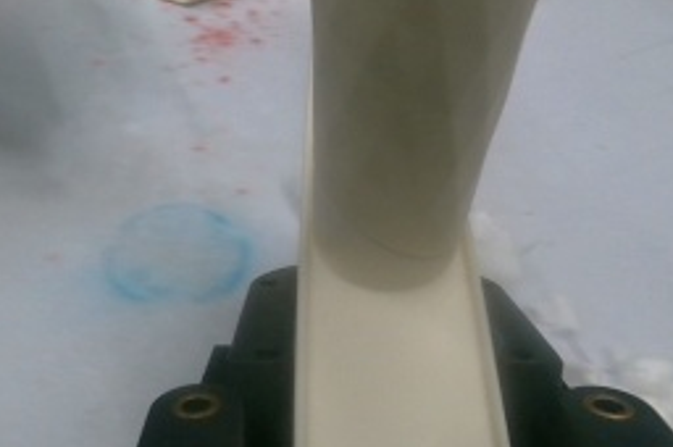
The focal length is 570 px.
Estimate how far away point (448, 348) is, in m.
0.083
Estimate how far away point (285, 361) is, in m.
0.083
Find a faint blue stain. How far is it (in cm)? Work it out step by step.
Position in the image: (180, 253)
Opposite edges: (106, 252), (251, 252)
Size in pixels = 251 − 106 = 145 px
Real size ≈ 5.0 cm
Distance from the camera = focal length × real size / size in pixels = 570 × 5.0 / 145 = 19.7 cm
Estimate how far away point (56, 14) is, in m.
0.274
